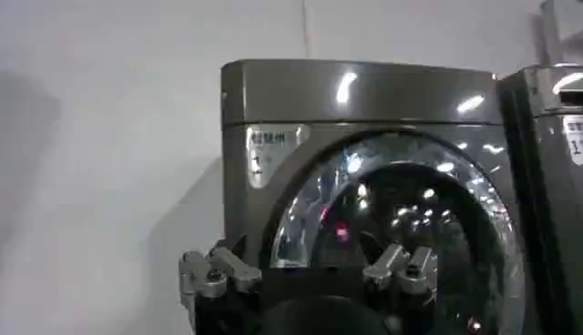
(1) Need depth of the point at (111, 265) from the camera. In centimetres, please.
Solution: 124.9 centimetres
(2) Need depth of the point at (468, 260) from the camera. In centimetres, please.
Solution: 68.0 centimetres
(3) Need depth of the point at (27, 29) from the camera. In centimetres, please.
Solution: 132.3 centimetres
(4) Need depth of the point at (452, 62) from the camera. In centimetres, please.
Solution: 187.0 centimetres
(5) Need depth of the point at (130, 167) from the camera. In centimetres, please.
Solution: 133.2 centimetres
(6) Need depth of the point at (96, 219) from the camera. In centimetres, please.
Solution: 126.2 centimetres
